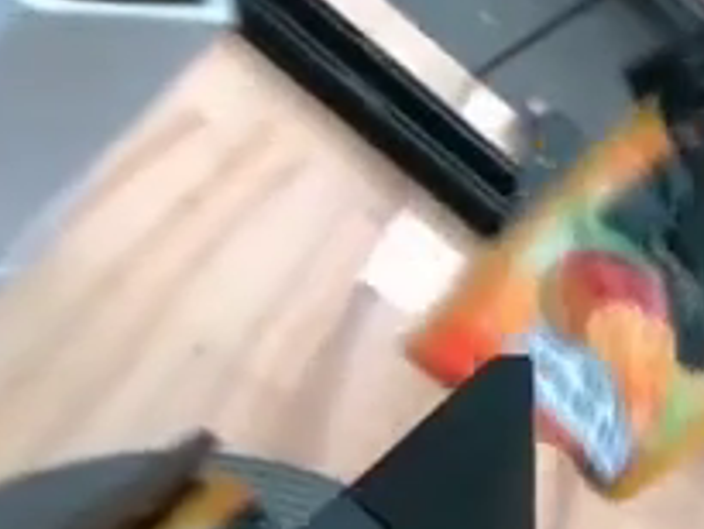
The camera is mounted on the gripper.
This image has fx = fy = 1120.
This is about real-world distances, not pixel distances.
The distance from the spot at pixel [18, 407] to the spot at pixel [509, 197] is 36.7 centimetres.
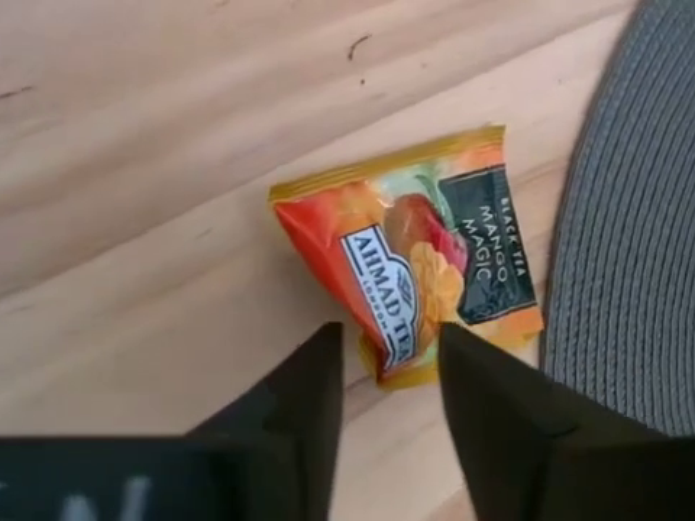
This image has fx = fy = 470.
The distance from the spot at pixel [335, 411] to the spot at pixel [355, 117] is 7.1 centimetres.
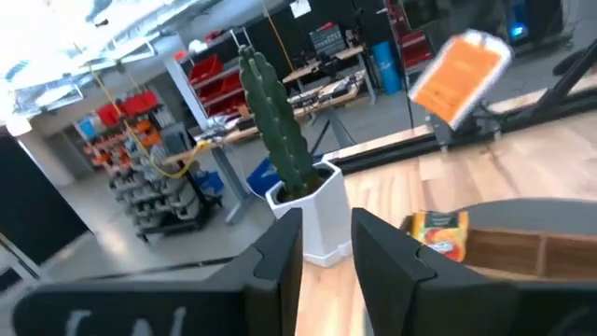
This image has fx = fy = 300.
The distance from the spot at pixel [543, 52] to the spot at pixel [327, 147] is 256.5 centimetres.
